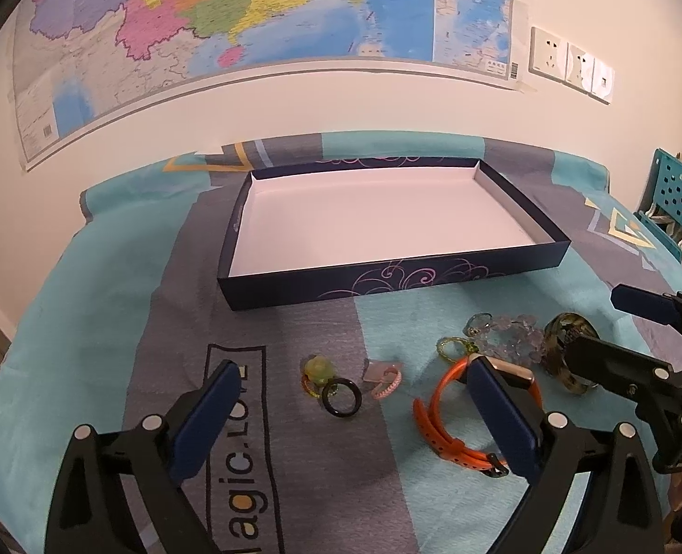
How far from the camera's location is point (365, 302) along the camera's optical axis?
0.201 m

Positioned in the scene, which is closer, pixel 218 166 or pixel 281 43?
pixel 281 43

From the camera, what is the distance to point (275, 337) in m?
0.181

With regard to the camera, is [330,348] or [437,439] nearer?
[437,439]

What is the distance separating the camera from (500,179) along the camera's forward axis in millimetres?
298

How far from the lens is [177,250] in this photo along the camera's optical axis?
254mm

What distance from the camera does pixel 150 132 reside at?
325mm

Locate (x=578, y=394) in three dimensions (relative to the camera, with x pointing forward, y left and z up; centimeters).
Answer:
(13.0, -15.8, -7.9)

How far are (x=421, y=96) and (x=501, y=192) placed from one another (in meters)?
0.184

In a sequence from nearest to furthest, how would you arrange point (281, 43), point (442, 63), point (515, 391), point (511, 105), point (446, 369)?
1. point (515, 391)
2. point (446, 369)
3. point (281, 43)
4. point (442, 63)
5. point (511, 105)

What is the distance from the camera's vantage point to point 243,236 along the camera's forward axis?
26.2cm

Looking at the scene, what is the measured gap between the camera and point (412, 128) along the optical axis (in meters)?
0.379

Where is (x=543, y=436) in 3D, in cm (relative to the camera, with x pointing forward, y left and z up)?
(5.7, -5.7, -4.6)

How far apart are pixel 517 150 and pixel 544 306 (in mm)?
338

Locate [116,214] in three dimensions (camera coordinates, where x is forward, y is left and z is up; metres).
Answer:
(0.343, 0.354, 0.099)

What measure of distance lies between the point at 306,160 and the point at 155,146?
24.4 cm

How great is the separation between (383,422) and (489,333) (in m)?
0.096

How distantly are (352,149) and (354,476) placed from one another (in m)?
0.377

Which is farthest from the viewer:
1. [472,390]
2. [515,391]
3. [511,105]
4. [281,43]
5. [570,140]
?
[570,140]

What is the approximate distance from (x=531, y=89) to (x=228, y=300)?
0.533m

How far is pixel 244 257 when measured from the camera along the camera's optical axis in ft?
0.784

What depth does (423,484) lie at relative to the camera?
111 millimetres

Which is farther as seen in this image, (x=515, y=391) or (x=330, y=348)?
(x=330, y=348)
